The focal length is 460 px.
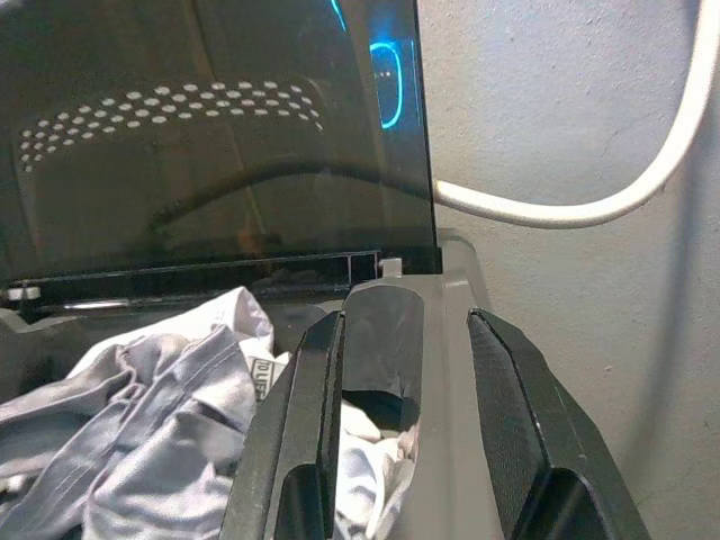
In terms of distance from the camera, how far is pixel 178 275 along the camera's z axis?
38.8 cm

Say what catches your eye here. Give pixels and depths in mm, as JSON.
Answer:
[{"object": "clothes", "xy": [145, 416], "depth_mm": 224}]

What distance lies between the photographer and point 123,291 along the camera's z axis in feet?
1.326

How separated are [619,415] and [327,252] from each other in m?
0.489

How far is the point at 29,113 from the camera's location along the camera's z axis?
0.383 meters

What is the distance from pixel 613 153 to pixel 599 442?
19.76 inches

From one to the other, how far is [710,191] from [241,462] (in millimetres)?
589

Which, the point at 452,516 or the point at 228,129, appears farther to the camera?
the point at 228,129

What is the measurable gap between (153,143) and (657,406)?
0.663m

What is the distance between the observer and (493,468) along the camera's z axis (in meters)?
0.091

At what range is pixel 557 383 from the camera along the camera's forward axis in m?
0.080

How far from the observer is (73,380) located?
0.834ft

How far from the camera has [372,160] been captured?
1.099ft

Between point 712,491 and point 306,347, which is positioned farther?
point 712,491

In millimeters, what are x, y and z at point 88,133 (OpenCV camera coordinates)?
(-232, -113, 382)

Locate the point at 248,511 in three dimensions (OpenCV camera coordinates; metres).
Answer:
(-0.016, 0.034, 0.062)

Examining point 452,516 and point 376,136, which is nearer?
point 452,516

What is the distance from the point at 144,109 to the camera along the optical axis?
0.364m
